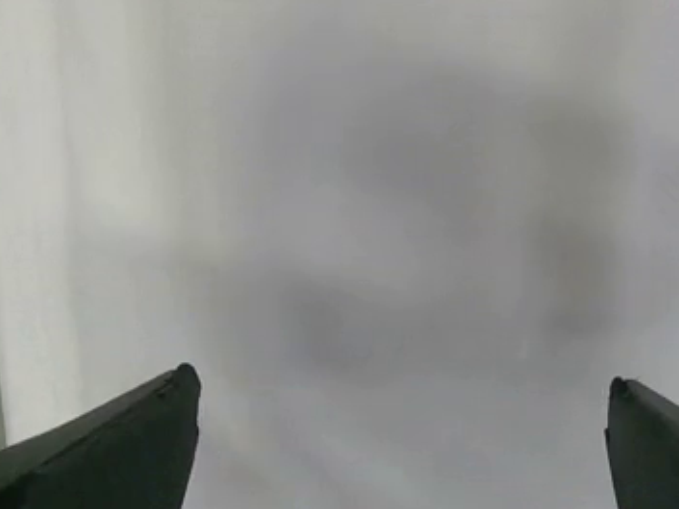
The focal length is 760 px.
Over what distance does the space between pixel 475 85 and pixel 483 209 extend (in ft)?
0.108

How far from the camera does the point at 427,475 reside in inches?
9.03

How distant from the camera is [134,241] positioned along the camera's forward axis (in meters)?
0.203

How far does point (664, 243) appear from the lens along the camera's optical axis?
21.0cm

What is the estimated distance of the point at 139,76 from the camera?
0.191 metres

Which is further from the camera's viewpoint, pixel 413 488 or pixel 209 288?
pixel 413 488

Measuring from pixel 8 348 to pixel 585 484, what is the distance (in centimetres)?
17.6

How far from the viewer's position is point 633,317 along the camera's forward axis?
216mm

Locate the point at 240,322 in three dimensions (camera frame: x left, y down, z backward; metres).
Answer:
(0.027, 0.019, -0.211)

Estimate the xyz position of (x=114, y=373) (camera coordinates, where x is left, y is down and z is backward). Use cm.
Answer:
(6.1, 3.3, -21.4)

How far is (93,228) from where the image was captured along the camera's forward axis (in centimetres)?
20.2

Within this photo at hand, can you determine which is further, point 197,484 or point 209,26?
point 197,484

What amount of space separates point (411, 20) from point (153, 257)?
0.295ft

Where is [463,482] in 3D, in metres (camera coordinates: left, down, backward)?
(-0.039, 0.072, -0.231)

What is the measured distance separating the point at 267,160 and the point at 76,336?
70mm

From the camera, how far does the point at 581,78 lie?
0.195 metres

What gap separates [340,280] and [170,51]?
7.1cm

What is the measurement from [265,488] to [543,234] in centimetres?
11.2

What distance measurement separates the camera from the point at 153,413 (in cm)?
12.9

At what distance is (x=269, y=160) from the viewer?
0.198 m

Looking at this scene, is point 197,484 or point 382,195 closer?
point 382,195
